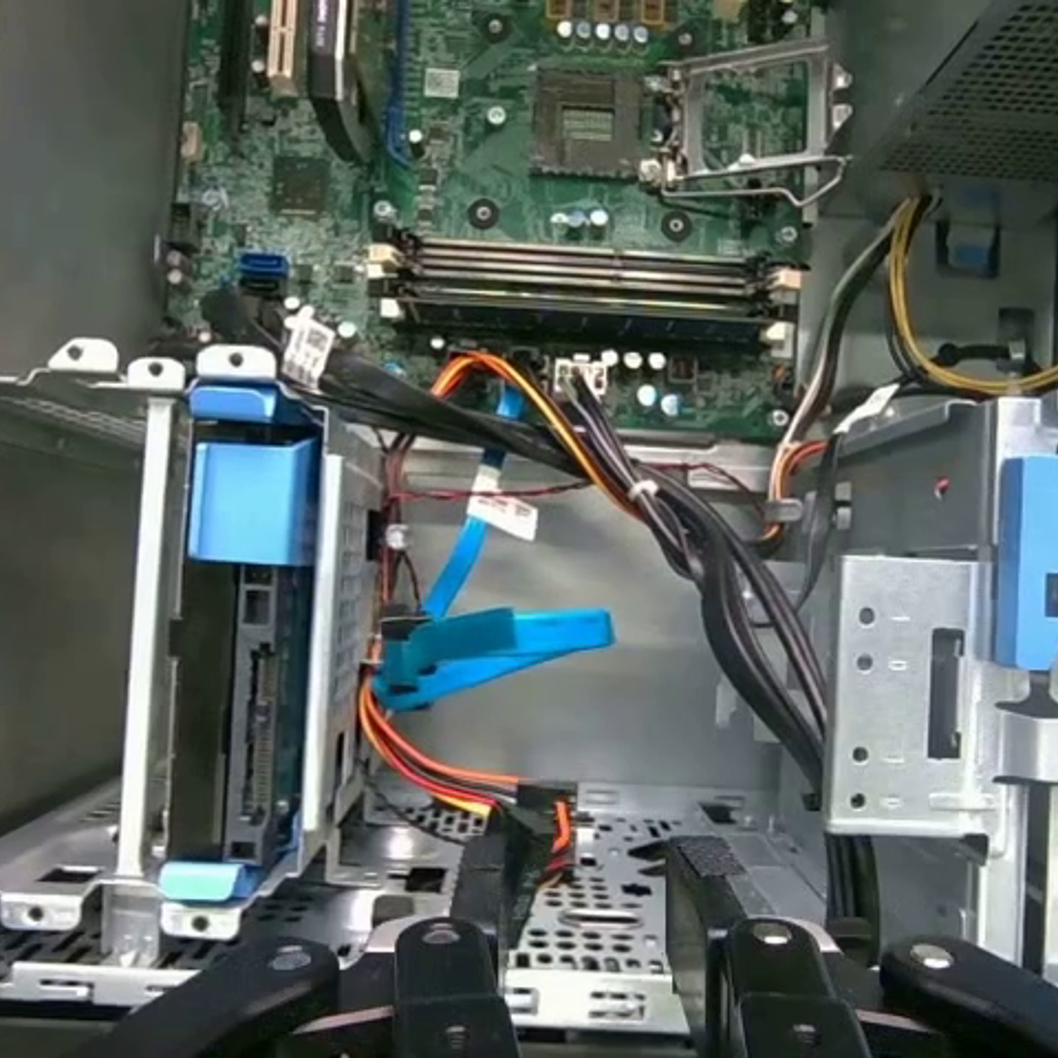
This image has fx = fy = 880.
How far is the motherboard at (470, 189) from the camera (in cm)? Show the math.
Physical size ≈ 24.3 cm
Endpoints: (182, 159), (805, 225)
Apparent size = √((805 - 182)² + (225 - 159)²) = 626 px
Distance from the camera = focal length × physical size / apparent size = 880 × 24.3 / 626 = 34.2 cm
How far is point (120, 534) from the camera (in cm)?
31.6
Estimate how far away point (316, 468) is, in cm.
21.0
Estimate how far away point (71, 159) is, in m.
0.260
